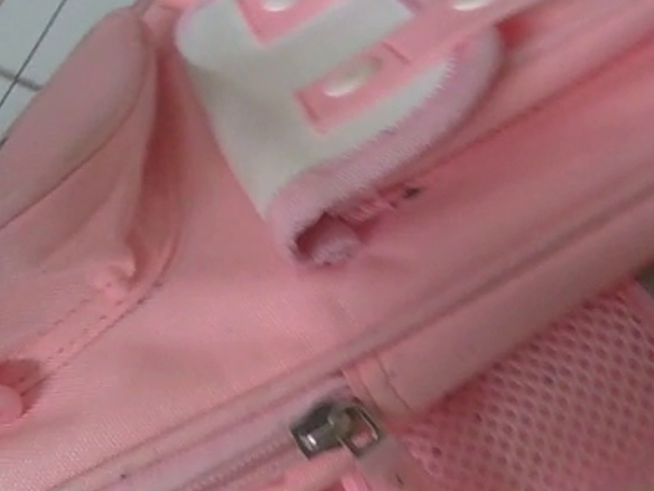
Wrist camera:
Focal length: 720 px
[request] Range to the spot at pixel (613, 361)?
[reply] It's 14 cm away.
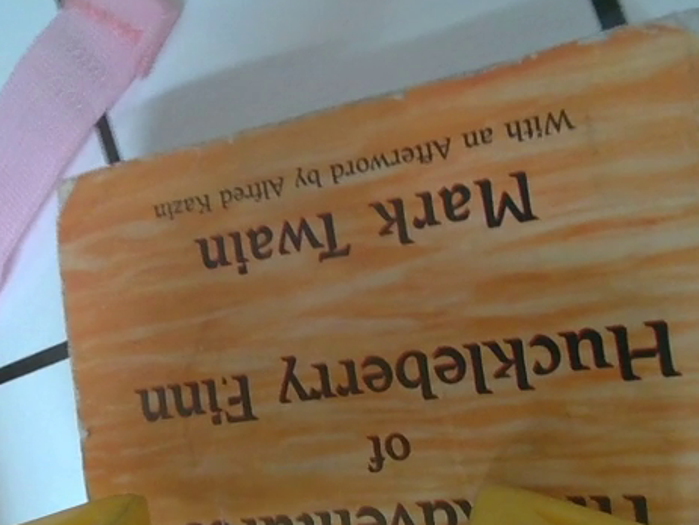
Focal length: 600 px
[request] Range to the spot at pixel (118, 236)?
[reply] It's 10 cm away.
